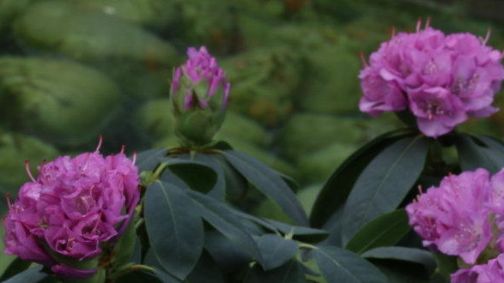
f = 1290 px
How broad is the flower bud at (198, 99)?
4.6 centimeters
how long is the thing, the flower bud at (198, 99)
8.2 centimeters
